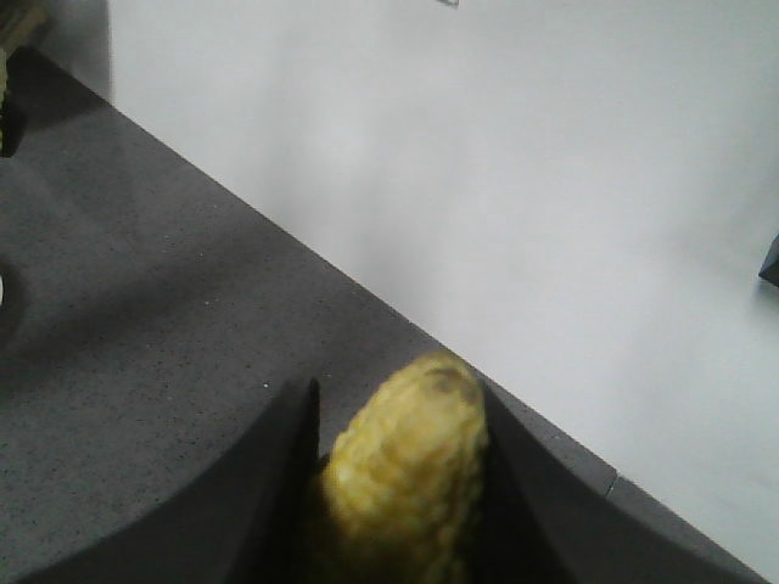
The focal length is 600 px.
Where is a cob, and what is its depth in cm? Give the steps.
Pixel: (391, 514)
Opposite edges: (328, 461), (481, 482)
Apparent span = √((481 - 328)² + (482 - 461)²) = 154 px
True span ≈ 2.3 cm
Distance from the camera = focal length × true span / apparent span = 600 × 2.3 / 154 = 9.0 cm
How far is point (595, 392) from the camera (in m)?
0.600
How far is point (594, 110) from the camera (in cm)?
46.8
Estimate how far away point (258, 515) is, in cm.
7.1
